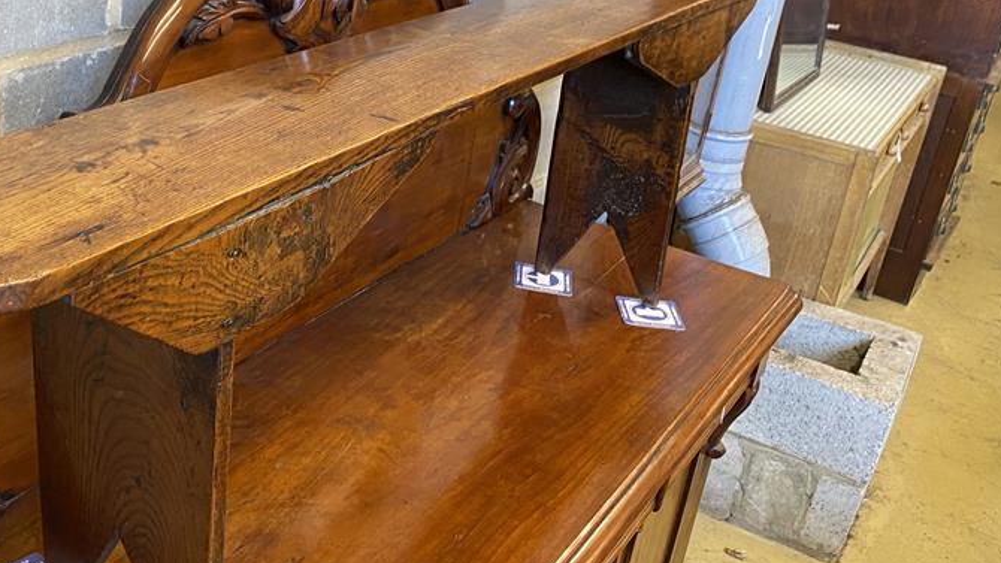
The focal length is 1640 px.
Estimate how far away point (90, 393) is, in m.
1.25
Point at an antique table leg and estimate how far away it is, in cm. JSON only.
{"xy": [136, 472], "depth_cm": 124.0}
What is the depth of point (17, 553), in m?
1.40
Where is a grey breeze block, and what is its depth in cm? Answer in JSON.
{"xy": [814, 430], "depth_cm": 280.9}
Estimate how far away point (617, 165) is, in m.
1.95
